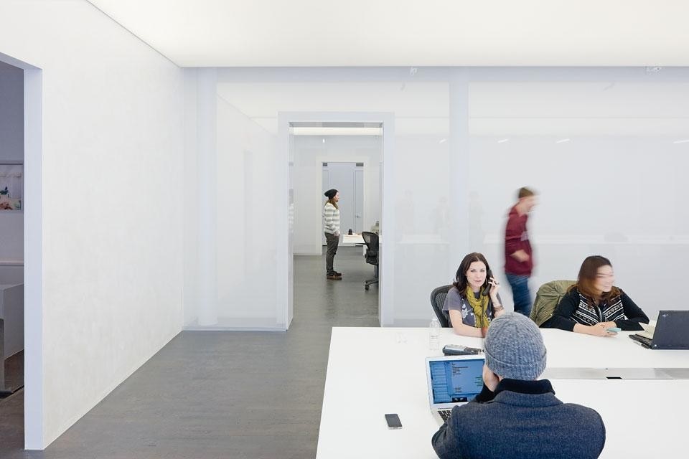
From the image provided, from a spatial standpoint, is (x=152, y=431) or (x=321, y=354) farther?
(x=321, y=354)

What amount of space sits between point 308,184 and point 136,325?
9430 mm

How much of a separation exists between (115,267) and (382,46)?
3.33m

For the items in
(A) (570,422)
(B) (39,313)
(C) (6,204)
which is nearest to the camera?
(A) (570,422)

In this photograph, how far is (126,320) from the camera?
4773 millimetres

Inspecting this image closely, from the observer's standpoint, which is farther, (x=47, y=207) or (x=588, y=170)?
(x=588, y=170)

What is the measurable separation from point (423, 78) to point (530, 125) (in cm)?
142

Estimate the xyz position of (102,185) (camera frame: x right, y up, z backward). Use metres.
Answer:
(-1.94, 0.35, -4.24)

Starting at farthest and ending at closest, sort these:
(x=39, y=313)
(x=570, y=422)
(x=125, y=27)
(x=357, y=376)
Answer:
1. (x=125, y=27)
2. (x=39, y=313)
3. (x=357, y=376)
4. (x=570, y=422)

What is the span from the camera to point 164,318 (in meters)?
5.81

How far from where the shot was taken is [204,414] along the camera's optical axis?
12.9 feet

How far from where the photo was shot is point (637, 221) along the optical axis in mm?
6434

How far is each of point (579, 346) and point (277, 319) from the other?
3.95 meters

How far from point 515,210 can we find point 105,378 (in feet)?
13.4

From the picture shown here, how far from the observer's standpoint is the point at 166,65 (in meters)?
5.75

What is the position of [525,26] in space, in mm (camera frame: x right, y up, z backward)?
(1601, 1804, -4691)

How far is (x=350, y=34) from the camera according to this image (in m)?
4.96

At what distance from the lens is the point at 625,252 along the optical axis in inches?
254

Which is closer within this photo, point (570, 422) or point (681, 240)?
point (570, 422)

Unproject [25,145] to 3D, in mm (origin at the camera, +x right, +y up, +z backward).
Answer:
(-2027, 536, -3361)

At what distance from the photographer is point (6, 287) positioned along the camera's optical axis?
516 centimetres

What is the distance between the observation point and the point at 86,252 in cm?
400

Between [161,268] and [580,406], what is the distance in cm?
487
